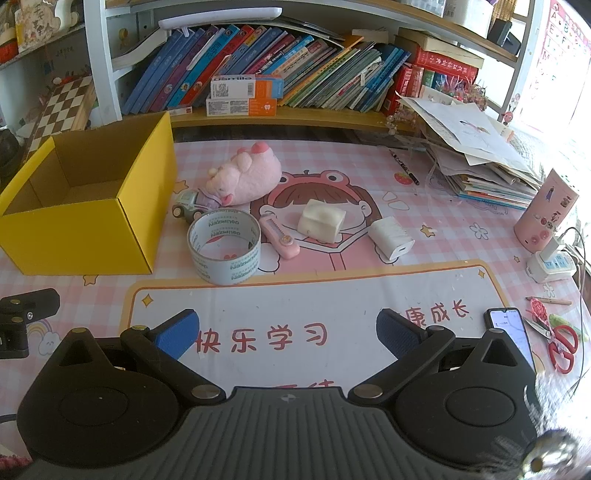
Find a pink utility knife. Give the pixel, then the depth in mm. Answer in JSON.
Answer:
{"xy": [279, 236], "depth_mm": 342}

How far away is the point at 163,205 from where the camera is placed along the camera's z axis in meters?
0.358

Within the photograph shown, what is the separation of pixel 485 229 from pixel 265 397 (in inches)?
20.65

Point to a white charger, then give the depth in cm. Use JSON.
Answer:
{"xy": [390, 238], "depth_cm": 34.0}

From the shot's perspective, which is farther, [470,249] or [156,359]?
[470,249]

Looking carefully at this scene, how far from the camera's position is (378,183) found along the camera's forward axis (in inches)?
18.32

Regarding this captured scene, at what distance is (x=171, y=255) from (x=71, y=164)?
0.297 meters

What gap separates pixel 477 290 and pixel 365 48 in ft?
1.742

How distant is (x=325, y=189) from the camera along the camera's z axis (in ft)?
1.439

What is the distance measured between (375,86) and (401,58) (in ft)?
0.324

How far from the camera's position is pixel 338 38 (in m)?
0.482

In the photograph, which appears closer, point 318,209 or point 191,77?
point 318,209

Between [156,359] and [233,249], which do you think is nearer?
[156,359]

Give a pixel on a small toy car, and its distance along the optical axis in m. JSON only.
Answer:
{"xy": [188, 207], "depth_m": 0.327}

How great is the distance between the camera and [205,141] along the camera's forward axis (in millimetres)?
519

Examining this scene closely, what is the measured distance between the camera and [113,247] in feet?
0.855

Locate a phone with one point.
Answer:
(510, 330)

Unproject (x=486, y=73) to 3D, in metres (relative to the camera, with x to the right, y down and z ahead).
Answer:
(0.546, -0.471, 0.487)

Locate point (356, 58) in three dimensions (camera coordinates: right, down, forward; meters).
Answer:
(0.155, -0.413, 0.490)

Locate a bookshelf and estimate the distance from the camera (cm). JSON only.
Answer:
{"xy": [295, 73], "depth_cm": 51.8}

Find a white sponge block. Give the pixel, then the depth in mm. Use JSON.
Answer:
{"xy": [321, 220], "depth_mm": 346}

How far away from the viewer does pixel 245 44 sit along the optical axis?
1.490 ft

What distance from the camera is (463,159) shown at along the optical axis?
435mm
